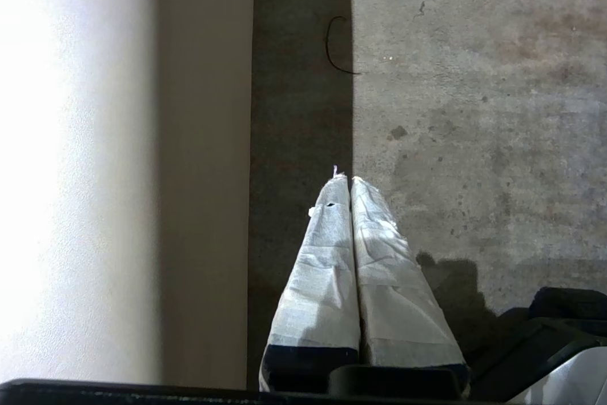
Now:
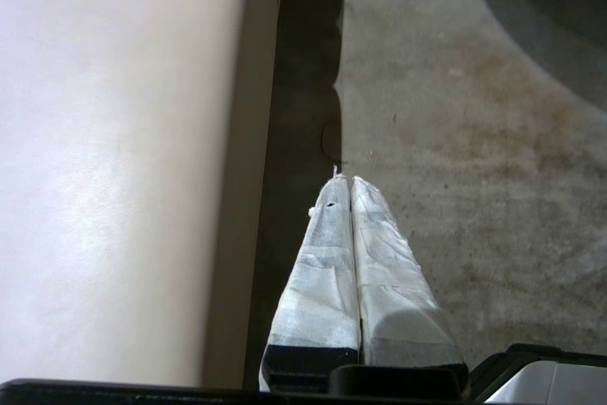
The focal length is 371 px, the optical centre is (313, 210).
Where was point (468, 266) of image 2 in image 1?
[504, 198]
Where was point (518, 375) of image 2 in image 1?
[568, 362]
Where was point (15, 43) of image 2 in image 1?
out of view
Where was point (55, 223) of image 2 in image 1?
out of view
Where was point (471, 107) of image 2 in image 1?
out of view
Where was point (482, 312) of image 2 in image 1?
[516, 249]
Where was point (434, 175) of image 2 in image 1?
[470, 85]
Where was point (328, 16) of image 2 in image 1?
out of view
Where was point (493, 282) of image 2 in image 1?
[532, 214]
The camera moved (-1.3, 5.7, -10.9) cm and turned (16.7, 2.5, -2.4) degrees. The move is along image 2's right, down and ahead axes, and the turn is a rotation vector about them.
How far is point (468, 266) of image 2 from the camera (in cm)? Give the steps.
Same point in image 1: (504, 198)
Lens distortion: small
Without the rotation = (504, 198) rotated by (-16.7, -2.5, 2.4) degrees = (488, 315)
Shift in y = 315 - 266 = 49 px
Pixels from centre = 315 - 210 = 105 px
Depth = (focal length * move down - pixels from centre * move ahead) / shift = (371 * 5.7 - 105 * (-10.9)) / 49 = (2114.7 - (-1144.5)) / 49 = 3259.2 / 49 = 66.5 cm
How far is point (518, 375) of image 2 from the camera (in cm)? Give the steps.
Same point in image 1: (568, 362)
Lens distortion: small
Without the rotation = (568, 362) rotated by (-16.7, -2.5, 2.4) degrees = (580, 515)
Shift in y = 515 - 375 = 140 px
Pixels from centre = 515 - 210 = 305 px
Depth = (focal length * move down - pixels from centre * move ahead) / shift = (371 * 5.7 - 305 * (-10.9)) / 140 = (2114.7 - (-3324.5)) / 140 = 5439.2 / 140 = 38.9 cm
